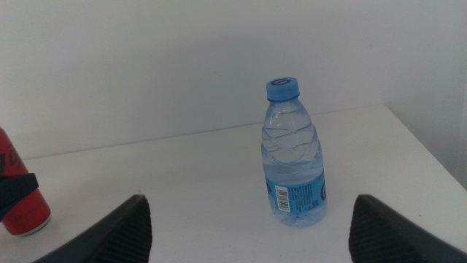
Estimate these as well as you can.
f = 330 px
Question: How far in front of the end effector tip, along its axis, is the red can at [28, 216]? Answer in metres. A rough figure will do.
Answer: 0.28

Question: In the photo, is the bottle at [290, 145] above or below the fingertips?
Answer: above

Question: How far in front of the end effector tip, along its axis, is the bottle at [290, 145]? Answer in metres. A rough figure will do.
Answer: 0.20

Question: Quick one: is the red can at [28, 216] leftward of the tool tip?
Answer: yes

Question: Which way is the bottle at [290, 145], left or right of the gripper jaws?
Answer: right

